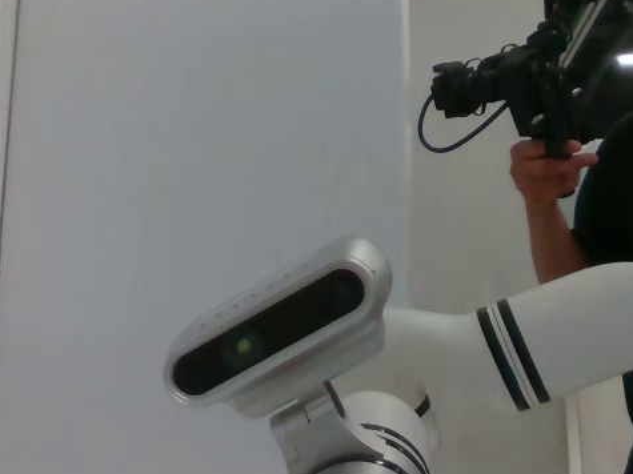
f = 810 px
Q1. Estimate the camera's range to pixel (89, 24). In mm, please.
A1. Roughly 810 millimeters.

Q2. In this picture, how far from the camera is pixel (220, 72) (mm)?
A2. Roughly 787 millimeters.

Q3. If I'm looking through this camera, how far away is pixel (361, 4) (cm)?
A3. Roughly 78.8 centimeters.

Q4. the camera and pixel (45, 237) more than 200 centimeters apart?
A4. No.

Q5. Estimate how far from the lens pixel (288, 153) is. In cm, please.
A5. Roughly 77.0 centimeters.

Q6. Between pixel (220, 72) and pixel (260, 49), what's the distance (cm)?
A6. Roughly 4.5 centimeters.

